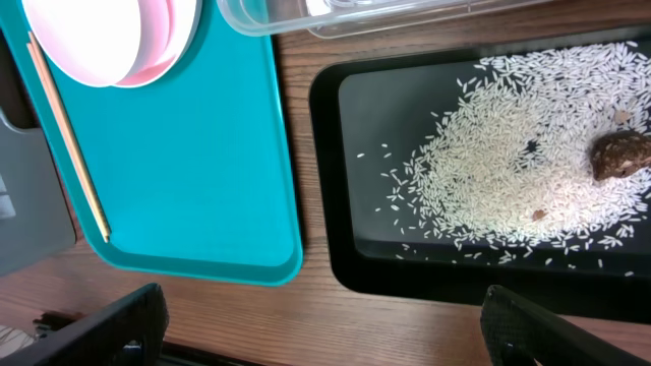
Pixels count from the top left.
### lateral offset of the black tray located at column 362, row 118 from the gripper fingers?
3.1 cm right.

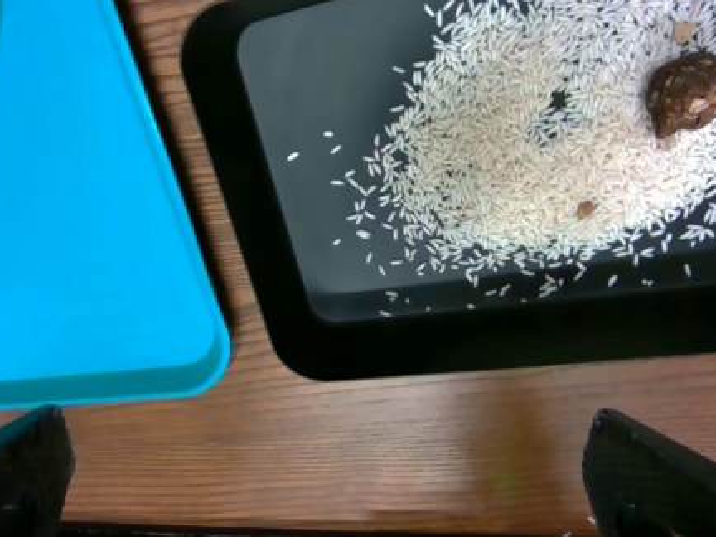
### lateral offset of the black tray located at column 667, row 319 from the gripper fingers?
16.3 cm right.

